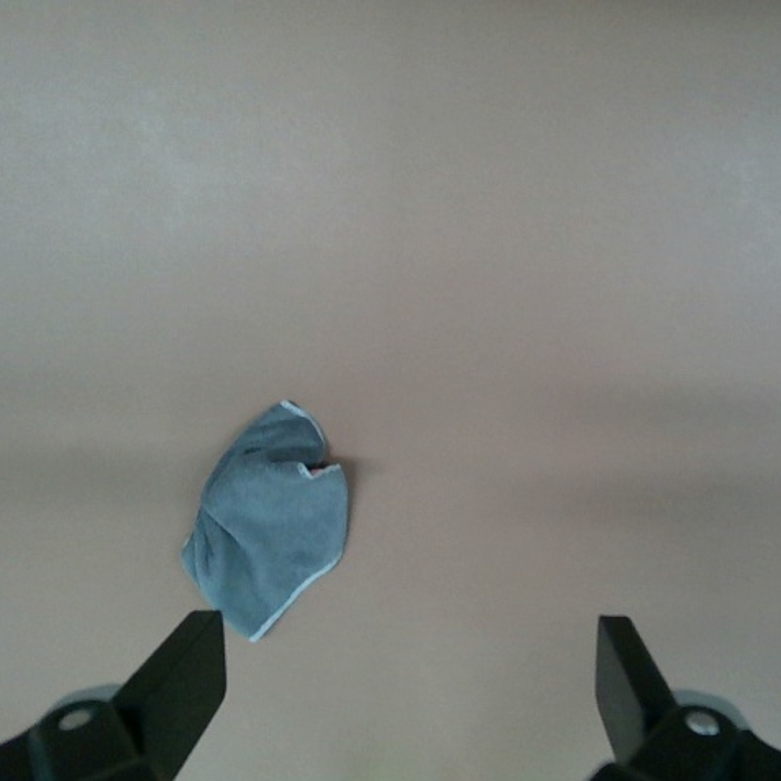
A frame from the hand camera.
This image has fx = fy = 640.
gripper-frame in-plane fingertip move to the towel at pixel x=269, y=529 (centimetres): left by 15.3, down by 10.4
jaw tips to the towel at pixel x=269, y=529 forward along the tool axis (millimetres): 390
